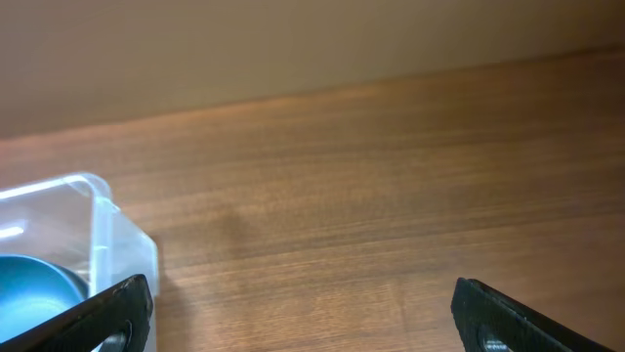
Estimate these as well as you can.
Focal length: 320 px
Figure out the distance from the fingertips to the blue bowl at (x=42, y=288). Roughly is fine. Around 36 centimetres to the blue bowl at (x=42, y=288).
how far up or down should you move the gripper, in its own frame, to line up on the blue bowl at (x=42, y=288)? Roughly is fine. Shift 17 centimetres down.
